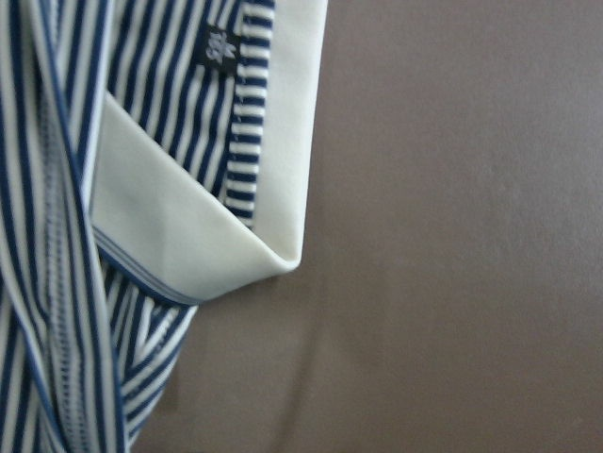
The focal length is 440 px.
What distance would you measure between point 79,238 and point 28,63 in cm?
5.6

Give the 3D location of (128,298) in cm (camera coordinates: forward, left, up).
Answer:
(15.2, 6.1, -2.6)

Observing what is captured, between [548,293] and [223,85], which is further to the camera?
[548,293]

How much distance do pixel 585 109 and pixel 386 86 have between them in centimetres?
10.3

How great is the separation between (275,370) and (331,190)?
0.250 ft

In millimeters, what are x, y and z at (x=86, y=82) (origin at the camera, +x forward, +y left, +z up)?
(140, 70, 46)

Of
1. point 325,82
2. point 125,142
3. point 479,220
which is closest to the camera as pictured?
point 125,142

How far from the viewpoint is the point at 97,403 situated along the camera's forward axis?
150 mm

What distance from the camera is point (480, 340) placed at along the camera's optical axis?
201 mm

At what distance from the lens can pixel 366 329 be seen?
18.5 cm

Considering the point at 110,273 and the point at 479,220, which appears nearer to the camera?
the point at 110,273

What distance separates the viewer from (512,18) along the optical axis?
190 mm

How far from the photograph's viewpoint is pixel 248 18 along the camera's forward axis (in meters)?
0.151

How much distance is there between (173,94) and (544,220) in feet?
0.565

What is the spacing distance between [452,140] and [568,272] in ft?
0.298

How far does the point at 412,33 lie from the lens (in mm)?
178

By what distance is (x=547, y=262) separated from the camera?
207mm

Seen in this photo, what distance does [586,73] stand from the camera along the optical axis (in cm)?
20.3

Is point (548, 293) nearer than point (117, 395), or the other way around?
point (117, 395)

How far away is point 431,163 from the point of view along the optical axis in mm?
186

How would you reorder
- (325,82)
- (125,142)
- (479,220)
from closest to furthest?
(125,142) < (325,82) < (479,220)

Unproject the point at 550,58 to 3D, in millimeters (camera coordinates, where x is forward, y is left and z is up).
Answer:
(197, -112, 75)

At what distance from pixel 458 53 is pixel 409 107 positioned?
0.032 metres
